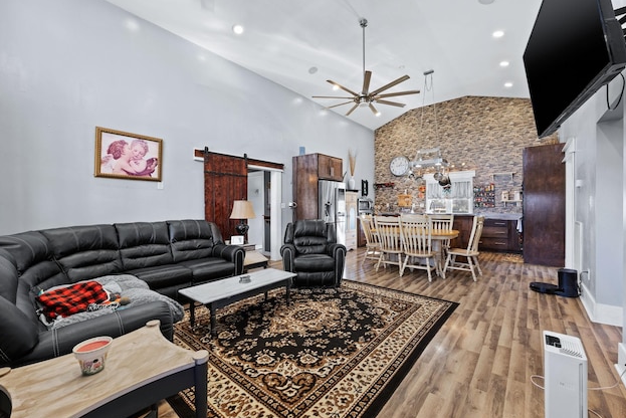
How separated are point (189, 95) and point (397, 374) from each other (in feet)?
15.4

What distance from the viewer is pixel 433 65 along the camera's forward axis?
5.54 m

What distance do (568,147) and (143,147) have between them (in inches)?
259

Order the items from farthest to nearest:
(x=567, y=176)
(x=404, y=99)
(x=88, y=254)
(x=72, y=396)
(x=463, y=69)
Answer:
(x=404, y=99)
(x=463, y=69)
(x=567, y=176)
(x=88, y=254)
(x=72, y=396)

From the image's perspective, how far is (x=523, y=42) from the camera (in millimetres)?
4452

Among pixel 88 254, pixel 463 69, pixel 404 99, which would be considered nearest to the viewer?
pixel 88 254

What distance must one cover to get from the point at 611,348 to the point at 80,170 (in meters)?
5.81

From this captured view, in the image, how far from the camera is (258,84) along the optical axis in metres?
5.45

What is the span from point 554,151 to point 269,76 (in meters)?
5.74

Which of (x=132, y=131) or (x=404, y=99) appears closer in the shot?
(x=132, y=131)

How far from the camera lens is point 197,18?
3.84 meters

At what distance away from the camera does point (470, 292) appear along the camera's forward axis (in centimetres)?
372

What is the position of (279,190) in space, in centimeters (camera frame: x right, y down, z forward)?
(-74, -41, 602)

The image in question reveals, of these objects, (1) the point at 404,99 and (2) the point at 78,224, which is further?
(1) the point at 404,99

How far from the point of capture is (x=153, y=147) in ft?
13.1

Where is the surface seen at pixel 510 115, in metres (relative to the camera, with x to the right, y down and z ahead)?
(5.12, -2.43, 6.95)

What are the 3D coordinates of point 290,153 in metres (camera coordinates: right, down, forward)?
(-0.51, -1.28, 6.21)

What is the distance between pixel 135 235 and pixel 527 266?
22.1 feet

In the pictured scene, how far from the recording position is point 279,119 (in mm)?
5904

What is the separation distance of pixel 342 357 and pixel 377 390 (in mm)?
428

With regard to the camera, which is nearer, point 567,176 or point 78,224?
point 78,224

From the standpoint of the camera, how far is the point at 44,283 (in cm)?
239

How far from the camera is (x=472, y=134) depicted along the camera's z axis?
7.53 m
